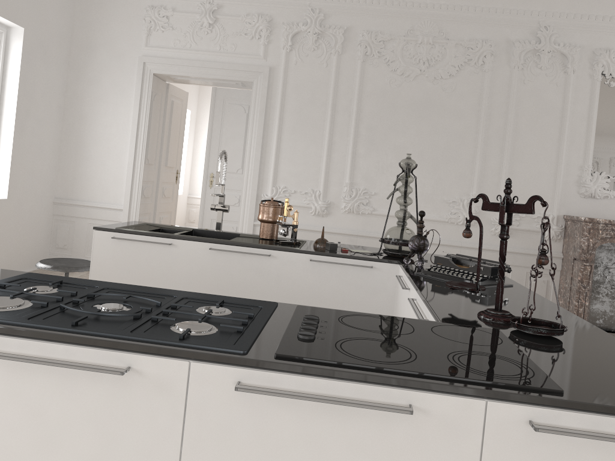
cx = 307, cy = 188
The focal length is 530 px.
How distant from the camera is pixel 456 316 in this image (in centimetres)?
179

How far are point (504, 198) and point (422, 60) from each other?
447cm

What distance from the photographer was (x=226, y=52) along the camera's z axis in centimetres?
619

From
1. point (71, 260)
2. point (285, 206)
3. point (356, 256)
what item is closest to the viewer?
point (356, 256)

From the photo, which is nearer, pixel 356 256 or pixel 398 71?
pixel 356 256

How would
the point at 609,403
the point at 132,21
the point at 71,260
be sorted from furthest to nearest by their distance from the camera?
1. the point at 132,21
2. the point at 71,260
3. the point at 609,403

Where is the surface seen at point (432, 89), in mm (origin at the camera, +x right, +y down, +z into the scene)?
(1418, -1121, 6011)

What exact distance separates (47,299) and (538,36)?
5.84 meters

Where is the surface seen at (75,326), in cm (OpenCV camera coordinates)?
(-54, 32, 124)

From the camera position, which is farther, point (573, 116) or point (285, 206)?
point (573, 116)

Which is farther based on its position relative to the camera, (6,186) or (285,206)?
(6,186)

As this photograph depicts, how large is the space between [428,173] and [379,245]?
3.23 feet

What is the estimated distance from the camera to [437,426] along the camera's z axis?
1.11 meters

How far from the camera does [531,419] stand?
1.09 m

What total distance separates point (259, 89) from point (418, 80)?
183 centimetres

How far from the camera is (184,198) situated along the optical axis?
37.1 feet

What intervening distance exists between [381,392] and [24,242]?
5756 mm

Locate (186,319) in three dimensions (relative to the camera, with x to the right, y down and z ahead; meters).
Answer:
(-0.32, 0.35, 1.41)

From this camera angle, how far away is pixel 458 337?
58.4 inches

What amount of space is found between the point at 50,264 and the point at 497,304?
2.93 m

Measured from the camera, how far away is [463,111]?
5981mm

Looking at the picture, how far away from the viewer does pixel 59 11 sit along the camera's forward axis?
6056 millimetres

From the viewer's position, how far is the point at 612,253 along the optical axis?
5.95 m
